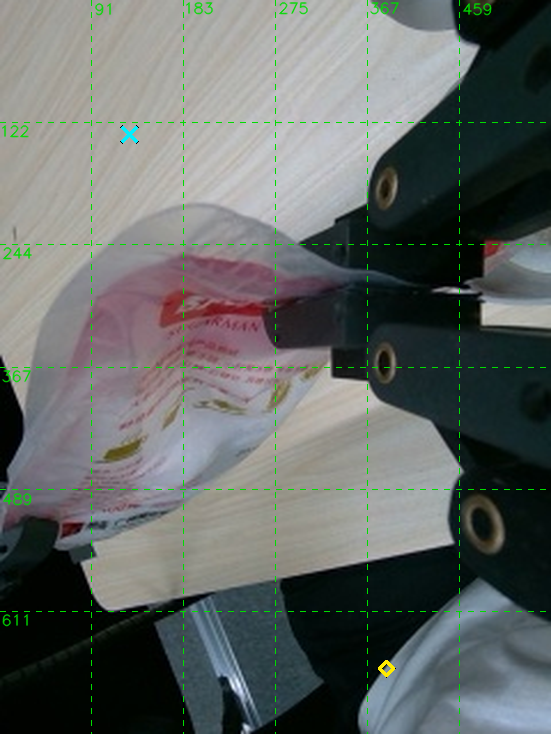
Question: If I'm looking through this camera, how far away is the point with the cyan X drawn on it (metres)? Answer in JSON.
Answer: {"estimate_m": 0.373}

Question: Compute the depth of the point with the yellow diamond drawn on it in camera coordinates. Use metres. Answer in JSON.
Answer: {"estimate_m": 0.389}

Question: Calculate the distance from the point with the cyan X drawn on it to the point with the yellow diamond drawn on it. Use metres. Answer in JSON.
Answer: {"estimate_m": 0.454}

